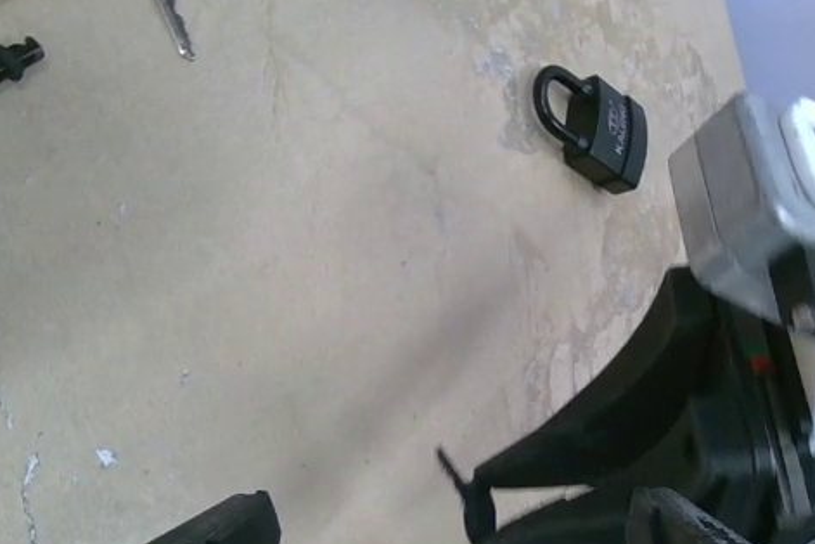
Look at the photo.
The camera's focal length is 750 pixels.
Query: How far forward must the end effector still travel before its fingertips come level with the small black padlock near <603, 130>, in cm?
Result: 31.3 cm
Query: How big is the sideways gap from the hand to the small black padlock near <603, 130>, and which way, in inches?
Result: 2.8 in right
